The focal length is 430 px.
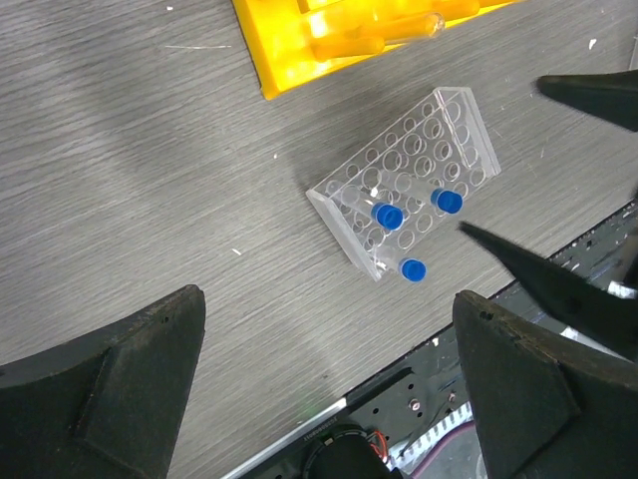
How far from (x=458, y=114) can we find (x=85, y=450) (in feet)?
1.020

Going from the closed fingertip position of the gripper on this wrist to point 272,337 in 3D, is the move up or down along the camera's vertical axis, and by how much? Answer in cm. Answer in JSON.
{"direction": "down", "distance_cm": 5.6}

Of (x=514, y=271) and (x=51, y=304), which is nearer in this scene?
(x=514, y=271)

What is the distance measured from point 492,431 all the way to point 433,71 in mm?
277

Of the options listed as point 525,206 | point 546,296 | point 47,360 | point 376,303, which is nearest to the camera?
point 47,360

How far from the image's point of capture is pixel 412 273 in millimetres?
253

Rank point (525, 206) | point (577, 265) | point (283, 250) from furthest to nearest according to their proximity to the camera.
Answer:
1. point (577, 265)
2. point (525, 206)
3. point (283, 250)

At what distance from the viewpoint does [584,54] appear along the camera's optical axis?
381 mm

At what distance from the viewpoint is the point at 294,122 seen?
28.7 centimetres

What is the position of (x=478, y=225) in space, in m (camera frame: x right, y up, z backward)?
(0.146, 0.013, -0.388)

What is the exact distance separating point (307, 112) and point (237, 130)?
49 mm

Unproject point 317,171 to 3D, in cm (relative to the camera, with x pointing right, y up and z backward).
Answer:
(-0.1, 4.8, -30.5)

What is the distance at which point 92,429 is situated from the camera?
8.1 cm

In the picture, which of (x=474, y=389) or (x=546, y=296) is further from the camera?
(x=546, y=296)

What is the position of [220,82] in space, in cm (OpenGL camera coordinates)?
(-5.9, 9.4, -26.1)

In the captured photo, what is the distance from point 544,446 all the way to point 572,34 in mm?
402

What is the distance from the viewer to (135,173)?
256 mm

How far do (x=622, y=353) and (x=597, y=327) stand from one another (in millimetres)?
16

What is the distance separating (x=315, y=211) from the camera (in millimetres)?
314

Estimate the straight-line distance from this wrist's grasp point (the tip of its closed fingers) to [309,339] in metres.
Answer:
0.206

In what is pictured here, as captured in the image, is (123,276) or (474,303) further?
(123,276)

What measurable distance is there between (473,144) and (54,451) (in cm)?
32.2

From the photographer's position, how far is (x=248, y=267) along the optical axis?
30.4cm

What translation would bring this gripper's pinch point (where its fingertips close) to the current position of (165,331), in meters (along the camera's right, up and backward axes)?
(-0.044, -0.006, 0.033)

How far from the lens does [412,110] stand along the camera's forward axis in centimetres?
32.0

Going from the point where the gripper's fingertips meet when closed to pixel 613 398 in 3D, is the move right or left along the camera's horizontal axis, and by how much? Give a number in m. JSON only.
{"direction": "right", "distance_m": 0.041}

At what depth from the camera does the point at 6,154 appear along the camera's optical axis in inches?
8.97
